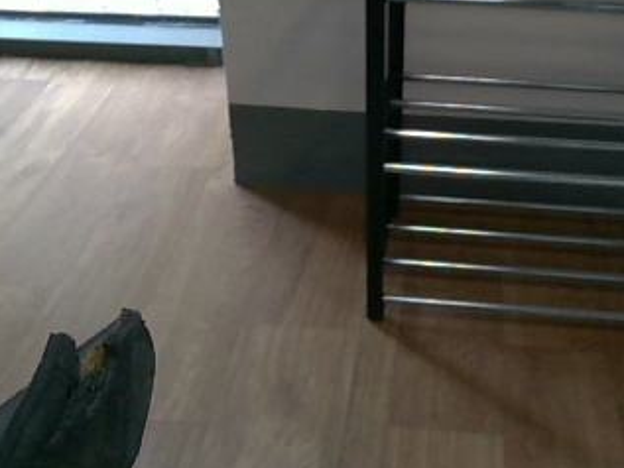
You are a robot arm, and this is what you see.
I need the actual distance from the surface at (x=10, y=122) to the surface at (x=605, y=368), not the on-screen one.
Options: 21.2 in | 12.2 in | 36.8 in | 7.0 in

36.8 in

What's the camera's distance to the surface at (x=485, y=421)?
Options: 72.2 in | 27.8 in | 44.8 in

27.8 in

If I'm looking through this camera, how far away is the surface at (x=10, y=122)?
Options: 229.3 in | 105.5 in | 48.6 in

48.6 in

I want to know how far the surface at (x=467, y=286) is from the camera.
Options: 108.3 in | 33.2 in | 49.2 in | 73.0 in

33.2 in

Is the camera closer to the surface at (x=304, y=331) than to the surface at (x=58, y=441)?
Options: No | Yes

No

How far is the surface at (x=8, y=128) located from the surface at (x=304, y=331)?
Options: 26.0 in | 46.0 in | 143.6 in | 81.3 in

26.0 in

